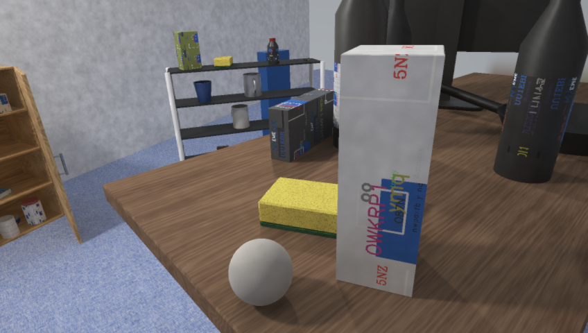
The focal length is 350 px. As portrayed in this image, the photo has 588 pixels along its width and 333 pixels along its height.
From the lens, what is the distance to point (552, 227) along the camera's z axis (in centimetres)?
40.0

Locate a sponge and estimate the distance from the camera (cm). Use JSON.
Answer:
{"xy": [301, 207], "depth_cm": 39.4}

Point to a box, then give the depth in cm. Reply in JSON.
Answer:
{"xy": [300, 123], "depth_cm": 60.5}

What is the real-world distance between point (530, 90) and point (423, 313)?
1.145ft

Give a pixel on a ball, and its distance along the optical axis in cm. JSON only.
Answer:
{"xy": [261, 272], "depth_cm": 27.9}

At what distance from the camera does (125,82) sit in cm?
261.9

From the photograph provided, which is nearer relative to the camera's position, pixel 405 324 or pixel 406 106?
pixel 406 106

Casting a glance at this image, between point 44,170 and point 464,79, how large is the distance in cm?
205.5

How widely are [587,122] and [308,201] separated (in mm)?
671

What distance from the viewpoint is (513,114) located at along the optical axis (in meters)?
0.490

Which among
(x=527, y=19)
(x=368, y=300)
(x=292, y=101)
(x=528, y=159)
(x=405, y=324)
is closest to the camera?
(x=405, y=324)

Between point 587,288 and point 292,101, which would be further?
point 292,101

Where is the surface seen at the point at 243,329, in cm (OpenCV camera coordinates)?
(-4.1, 13.4, 28.5)

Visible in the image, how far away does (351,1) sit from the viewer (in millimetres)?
548

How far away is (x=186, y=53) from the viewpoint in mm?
1543

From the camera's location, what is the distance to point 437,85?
234 mm

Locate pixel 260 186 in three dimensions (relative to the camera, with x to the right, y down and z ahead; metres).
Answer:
(-0.050, 0.031, 0.518)

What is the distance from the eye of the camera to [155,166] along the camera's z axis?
8.263 ft

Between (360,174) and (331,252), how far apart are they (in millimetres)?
126

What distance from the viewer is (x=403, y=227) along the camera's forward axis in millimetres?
285
